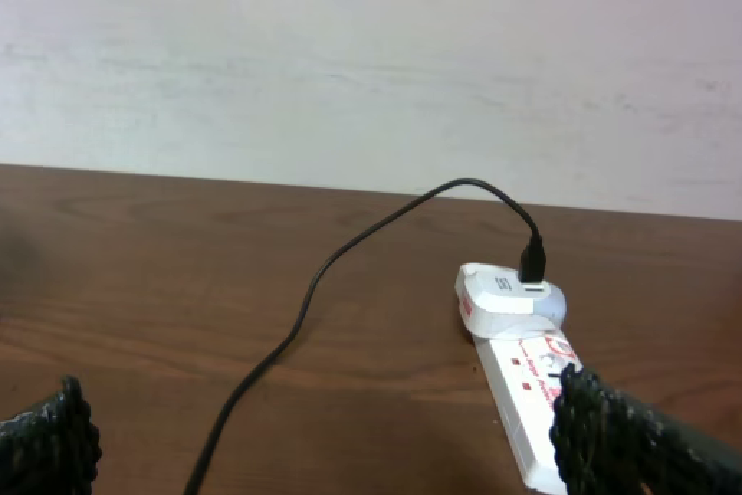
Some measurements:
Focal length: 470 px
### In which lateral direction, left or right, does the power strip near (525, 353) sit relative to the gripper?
That's right.

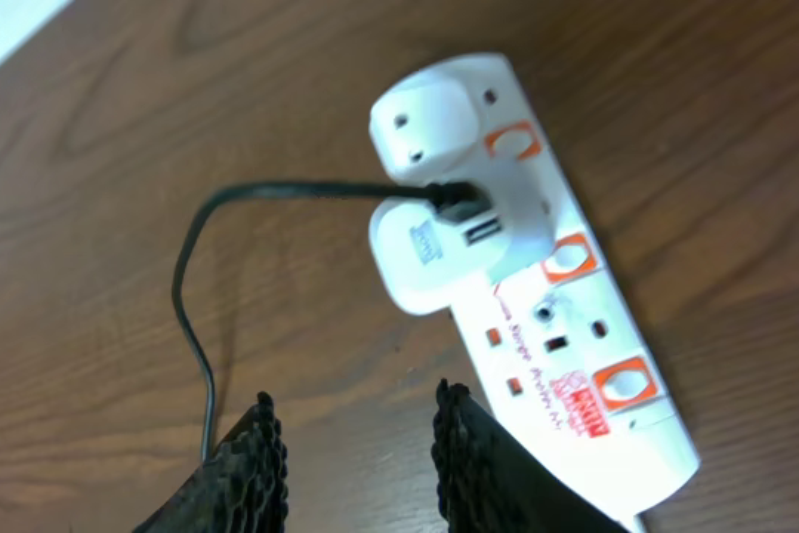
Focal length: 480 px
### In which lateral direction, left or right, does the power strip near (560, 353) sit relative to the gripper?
That's right.

